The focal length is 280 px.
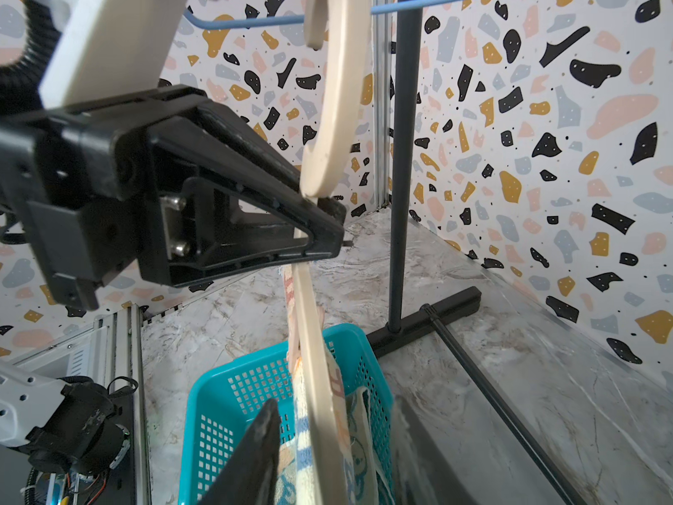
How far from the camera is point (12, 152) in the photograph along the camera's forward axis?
81 millimetres

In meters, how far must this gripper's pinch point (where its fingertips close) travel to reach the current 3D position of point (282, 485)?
0.322

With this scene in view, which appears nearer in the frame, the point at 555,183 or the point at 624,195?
the point at 624,195

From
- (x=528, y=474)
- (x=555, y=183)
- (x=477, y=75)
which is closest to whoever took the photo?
(x=528, y=474)

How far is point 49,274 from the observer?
0.330 feet

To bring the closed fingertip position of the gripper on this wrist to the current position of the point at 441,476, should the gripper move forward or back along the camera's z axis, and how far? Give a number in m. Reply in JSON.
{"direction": "back", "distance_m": 0.032}

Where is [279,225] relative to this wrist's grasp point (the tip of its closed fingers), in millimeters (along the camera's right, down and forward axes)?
(-28, -63, 45)

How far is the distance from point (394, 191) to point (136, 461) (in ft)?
1.739

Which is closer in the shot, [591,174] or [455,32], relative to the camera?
[591,174]

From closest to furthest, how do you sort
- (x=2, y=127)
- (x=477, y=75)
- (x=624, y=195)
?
(x=2, y=127), (x=624, y=195), (x=477, y=75)

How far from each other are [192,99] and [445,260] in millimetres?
655

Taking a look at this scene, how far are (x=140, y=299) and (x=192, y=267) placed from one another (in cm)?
69.5

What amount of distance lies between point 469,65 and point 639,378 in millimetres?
571

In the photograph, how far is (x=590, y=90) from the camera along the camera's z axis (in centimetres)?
40.1

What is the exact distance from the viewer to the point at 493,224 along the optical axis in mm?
617

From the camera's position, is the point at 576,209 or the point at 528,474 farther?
the point at 576,209

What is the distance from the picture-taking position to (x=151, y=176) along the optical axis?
0.101m

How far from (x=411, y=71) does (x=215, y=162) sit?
0.782 feet

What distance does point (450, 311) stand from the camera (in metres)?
0.542

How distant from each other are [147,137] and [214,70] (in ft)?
1.864

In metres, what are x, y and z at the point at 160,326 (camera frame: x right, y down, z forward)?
(-0.391, 0.153, 0.625)

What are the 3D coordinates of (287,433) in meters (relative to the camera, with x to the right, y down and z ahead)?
(-0.075, 0.262, 0.440)

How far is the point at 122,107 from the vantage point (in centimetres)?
10.3

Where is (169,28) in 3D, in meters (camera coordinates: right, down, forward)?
(-0.067, -0.084, 0.113)

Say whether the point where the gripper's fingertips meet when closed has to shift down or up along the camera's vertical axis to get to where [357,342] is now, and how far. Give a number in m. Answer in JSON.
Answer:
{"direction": "down", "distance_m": 0.079}

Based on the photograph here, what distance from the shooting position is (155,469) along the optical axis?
42.7cm

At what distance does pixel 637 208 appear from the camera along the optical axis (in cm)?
40.6
